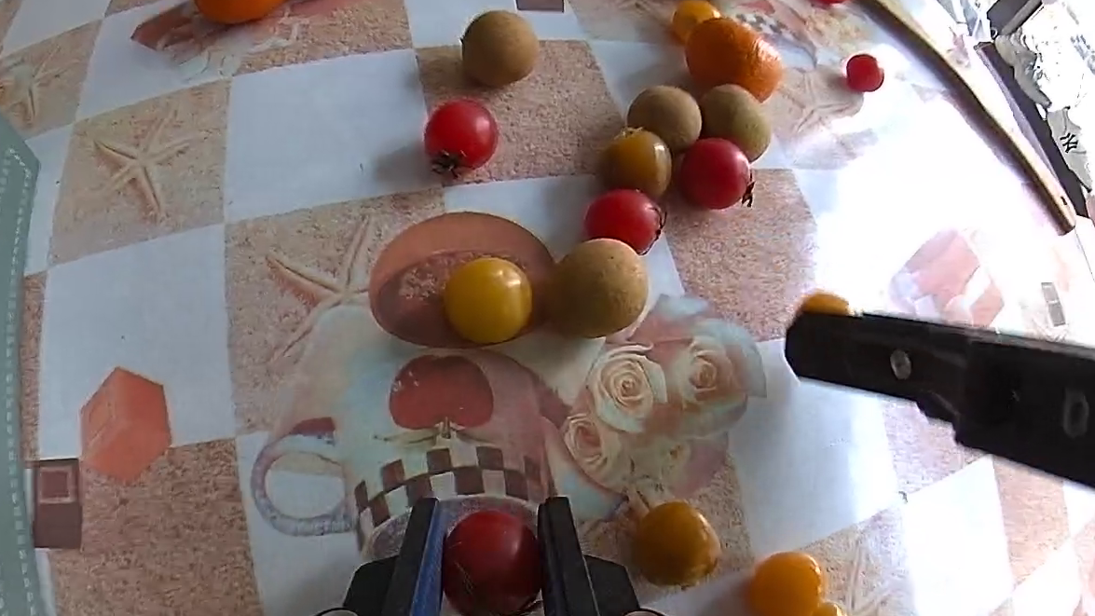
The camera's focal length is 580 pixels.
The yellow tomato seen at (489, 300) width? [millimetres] 22 mm
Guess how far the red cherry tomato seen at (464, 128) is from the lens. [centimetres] 15.2 cm
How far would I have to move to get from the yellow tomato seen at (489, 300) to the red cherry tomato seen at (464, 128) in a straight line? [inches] 2.1 in
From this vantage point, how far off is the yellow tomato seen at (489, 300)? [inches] 5.5 in
